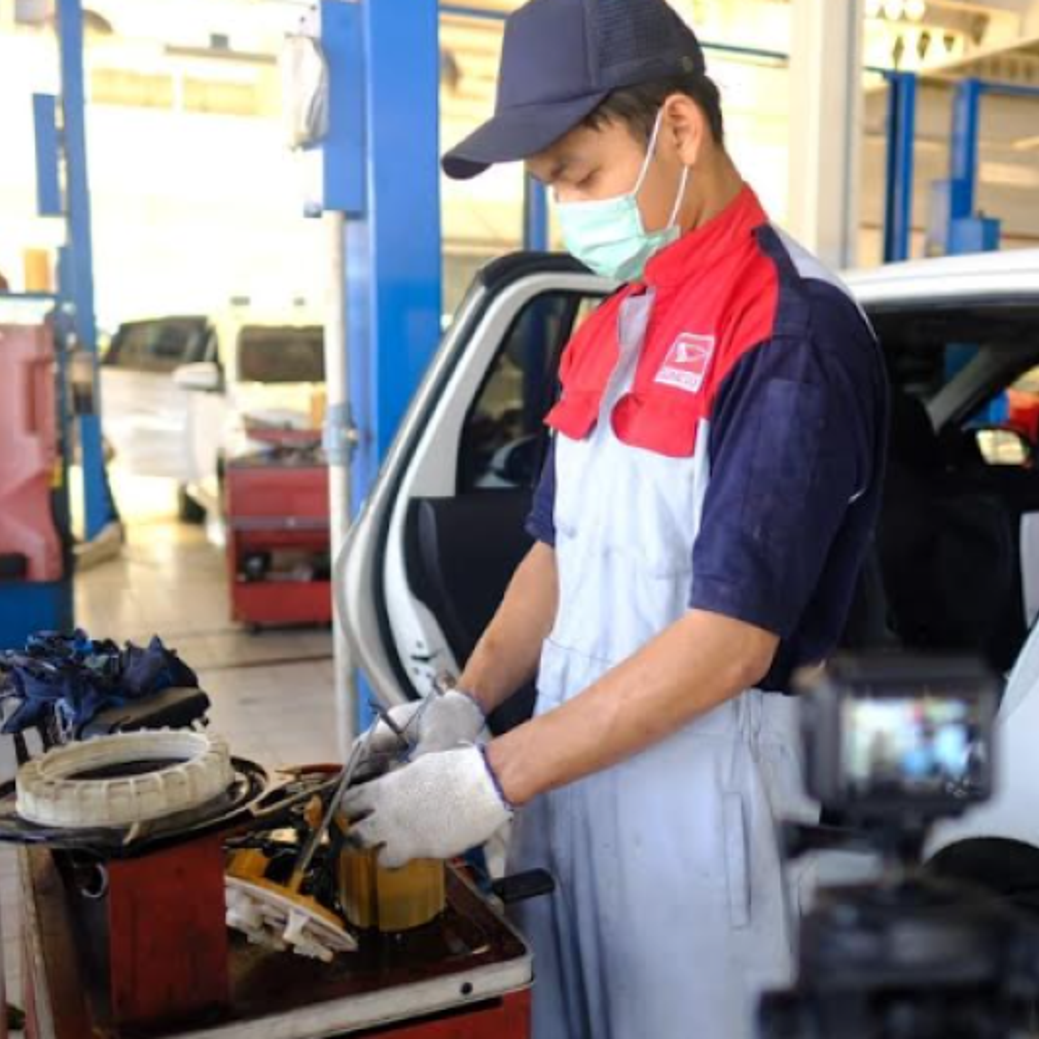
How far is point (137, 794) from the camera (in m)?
1.205
